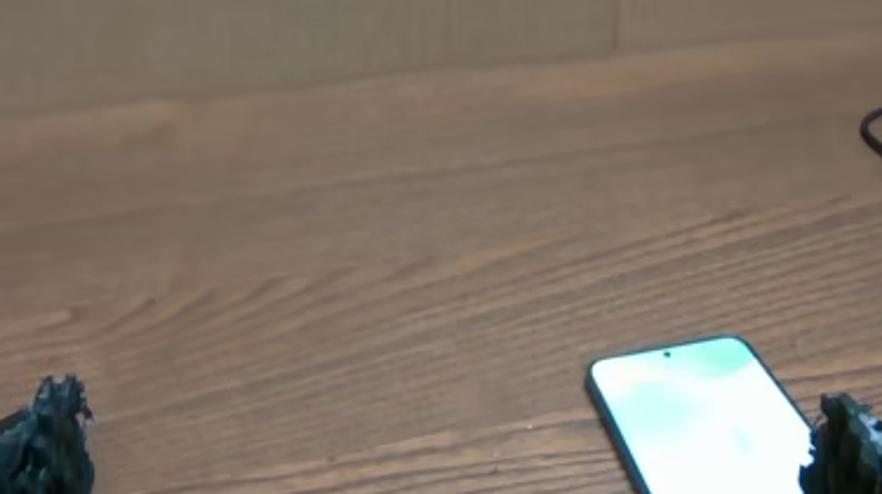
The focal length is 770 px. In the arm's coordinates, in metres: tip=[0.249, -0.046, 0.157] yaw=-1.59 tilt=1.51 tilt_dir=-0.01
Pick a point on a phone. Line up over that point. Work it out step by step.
Phone: at (709, 431)
Spot straight below the gripper: below the picture
Gap right in the picture ≈ 0.097 m
Gap up in the picture ≈ 0.143 m
Picture right, in the arm's axes = (cos(yaw), sin(yaw)) = (cos(-1.59), sin(-1.59)) = (-0.019, -1.000)
Picture up, in the arm's axes = (-sin(yaw), cos(yaw)) = (1.000, -0.019)
Move = gap right × picture right + gap up × picture up = 0.097 × (-0.019, -1.000) + 0.143 × (1.000, -0.019) = (0.141, -0.100) m
Target = tip + move = (0.249, -0.046) + (0.141, -0.100) = (0.390, -0.146) m
Distance to move = √(0.141² + (-0.100)²) = 0.173 m
Lined up before moving (within 0.02 m)? 0.173 ≥ 0.02, so no
